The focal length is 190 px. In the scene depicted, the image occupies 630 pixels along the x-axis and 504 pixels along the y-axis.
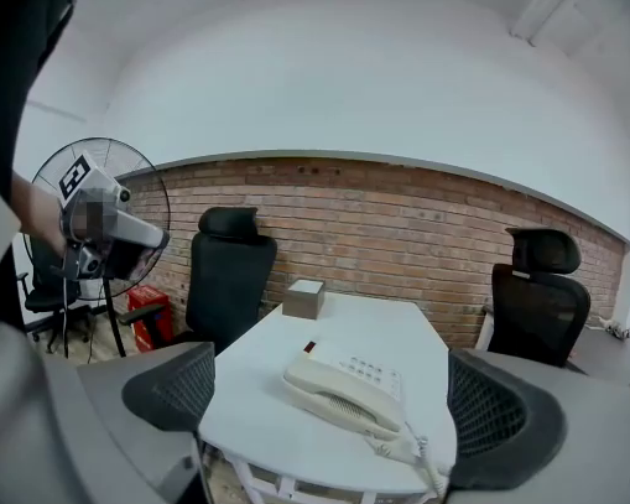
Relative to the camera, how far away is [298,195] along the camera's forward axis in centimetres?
98.5

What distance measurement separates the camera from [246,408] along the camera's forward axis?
262mm

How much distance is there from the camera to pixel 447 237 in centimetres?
84.4

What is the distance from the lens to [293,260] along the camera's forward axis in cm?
101.4

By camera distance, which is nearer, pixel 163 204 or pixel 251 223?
pixel 251 223

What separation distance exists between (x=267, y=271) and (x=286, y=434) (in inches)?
28.87

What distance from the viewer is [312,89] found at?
31.42 inches

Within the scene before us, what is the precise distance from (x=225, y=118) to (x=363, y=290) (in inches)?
48.55

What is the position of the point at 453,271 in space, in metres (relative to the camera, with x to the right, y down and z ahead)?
(0.734, 0.100, 0.847)

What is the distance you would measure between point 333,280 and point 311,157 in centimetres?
67.0

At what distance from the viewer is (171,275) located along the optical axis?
1.21 m

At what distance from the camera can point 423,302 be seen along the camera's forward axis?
34.98 inches

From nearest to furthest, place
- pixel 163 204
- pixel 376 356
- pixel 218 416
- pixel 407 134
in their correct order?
pixel 218 416, pixel 376 356, pixel 407 134, pixel 163 204

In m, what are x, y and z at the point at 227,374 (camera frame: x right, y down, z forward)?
(-0.190, 0.257, 0.336)

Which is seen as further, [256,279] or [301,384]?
[256,279]

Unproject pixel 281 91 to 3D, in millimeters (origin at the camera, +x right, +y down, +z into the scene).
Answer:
(-187, -858, 828)

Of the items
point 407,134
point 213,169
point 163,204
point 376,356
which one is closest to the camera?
point 376,356

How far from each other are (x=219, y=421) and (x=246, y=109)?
1.26m

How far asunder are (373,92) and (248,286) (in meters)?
1.15

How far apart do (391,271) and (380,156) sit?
1.861 ft

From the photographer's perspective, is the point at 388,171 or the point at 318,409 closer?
the point at 318,409

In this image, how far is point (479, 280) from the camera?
0.82 metres

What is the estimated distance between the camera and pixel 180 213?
116.0cm
